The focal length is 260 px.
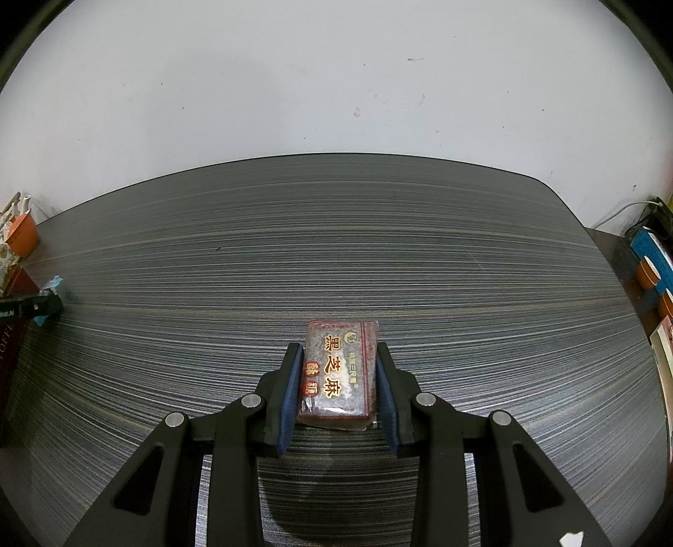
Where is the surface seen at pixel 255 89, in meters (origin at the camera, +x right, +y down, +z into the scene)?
(-0.093, -0.227, 0.227)

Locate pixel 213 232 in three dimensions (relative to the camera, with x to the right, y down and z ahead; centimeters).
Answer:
(-10.1, -4.4, 19.7)

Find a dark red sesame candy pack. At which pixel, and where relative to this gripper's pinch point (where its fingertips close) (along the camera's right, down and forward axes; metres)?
(338,370), offset (0.000, -0.002, -0.027)

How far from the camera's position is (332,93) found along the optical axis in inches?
9.31

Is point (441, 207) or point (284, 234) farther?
point (441, 207)

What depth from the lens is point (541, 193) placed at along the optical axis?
257 millimetres

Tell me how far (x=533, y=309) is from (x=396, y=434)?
14.7cm

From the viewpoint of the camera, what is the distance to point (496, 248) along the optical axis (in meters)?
0.18

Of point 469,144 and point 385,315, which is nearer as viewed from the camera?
point 385,315

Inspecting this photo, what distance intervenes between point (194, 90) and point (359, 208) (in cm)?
25.9

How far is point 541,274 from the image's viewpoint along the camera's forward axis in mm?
164

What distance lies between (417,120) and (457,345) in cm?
26.6

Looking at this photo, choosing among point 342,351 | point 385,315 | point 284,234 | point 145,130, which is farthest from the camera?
point 145,130

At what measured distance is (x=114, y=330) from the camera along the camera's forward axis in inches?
5.36

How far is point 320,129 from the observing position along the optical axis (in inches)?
10.65

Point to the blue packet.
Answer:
[52, 285]

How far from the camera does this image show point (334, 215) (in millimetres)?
205

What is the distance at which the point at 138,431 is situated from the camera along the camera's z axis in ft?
0.32

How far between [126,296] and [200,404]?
0.12 meters
